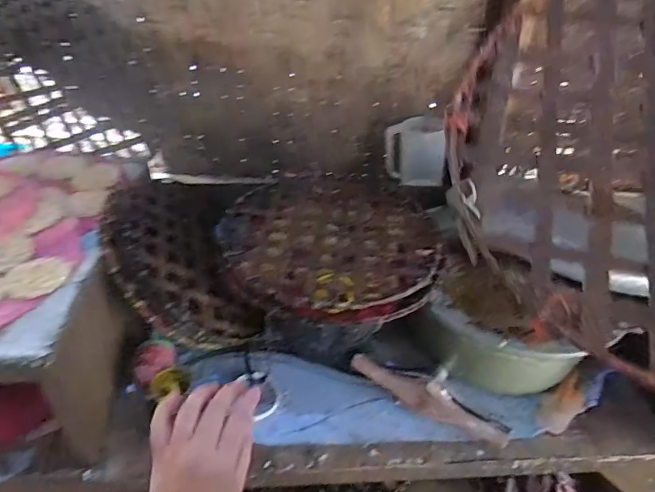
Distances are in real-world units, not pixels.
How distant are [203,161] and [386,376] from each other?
0.734 metres

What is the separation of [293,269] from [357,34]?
57.3 cm

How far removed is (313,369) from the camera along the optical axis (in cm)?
85.0

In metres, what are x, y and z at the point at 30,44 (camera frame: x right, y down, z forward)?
(-0.652, -0.444, 1.007)

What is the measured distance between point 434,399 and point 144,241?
1.792 feet

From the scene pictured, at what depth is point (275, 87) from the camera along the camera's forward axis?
1.080 metres

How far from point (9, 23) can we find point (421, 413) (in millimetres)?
1144

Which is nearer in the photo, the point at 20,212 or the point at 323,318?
the point at 323,318

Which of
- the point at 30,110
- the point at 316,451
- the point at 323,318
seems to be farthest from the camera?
the point at 30,110

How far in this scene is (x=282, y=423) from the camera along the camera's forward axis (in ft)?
2.479

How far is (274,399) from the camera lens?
0.795 metres

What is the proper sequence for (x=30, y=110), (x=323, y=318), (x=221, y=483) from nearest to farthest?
(x=221, y=483) → (x=323, y=318) → (x=30, y=110)

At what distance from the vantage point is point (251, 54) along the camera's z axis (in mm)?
1033

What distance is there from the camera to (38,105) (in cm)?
108.3

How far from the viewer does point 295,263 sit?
73.8 centimetres

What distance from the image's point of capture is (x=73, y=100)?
3.515 feet

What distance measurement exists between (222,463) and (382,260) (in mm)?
442

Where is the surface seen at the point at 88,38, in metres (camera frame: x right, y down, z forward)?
(-0.523, -0.454, 1.002)

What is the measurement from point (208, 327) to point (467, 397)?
46.3 centimetres

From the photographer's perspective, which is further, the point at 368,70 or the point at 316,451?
the point at 368,70

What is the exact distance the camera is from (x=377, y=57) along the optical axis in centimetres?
102.7

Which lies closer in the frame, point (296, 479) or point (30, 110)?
point (296, 479)

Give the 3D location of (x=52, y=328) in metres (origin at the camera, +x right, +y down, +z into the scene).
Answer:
(-0.354, 0.107, 0.591)
